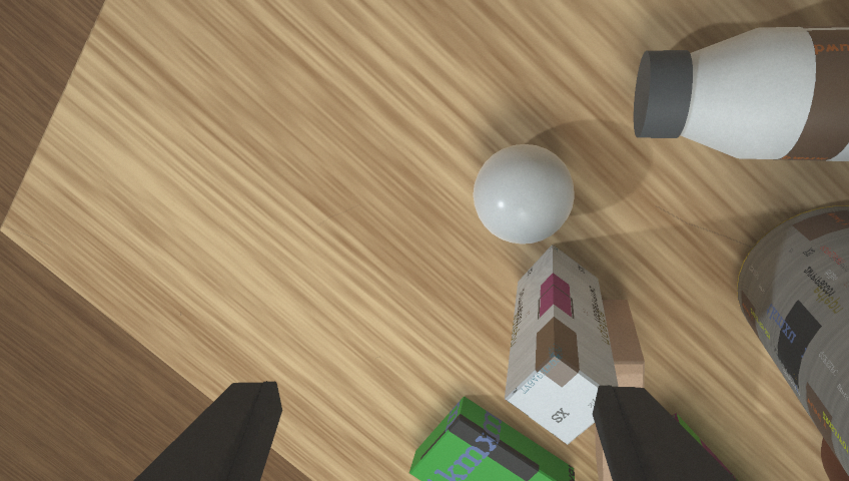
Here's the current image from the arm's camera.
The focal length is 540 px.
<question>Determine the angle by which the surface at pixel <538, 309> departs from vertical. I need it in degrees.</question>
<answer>0°.</answer>
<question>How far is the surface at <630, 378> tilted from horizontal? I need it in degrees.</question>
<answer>0°.</answer>
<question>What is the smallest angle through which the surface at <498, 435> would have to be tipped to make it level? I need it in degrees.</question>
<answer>89°.</answer>
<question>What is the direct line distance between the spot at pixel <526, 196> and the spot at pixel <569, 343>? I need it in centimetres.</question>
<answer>5.5 cm.</answer>
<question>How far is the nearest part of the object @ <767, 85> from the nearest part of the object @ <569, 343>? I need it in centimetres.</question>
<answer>5.9 cm.</answer>
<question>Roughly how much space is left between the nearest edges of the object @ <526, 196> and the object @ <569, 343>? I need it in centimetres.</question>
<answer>1.2 cm.</answer>
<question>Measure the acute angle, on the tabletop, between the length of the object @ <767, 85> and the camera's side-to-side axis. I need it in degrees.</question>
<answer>2°.</answer>
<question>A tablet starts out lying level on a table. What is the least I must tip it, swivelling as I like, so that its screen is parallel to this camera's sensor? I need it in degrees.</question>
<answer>25°.</answer>
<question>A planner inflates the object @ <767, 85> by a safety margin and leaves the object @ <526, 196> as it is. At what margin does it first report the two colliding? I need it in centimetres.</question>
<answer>2.7 cm.</answer>
